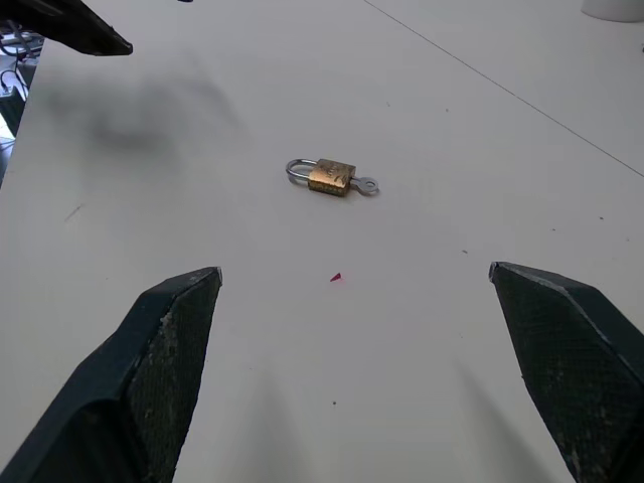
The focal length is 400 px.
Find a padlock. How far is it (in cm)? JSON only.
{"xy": [329, 176], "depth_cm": 23.4}
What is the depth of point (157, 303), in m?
0.073
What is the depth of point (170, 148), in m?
0.271
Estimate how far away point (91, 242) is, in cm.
20.9
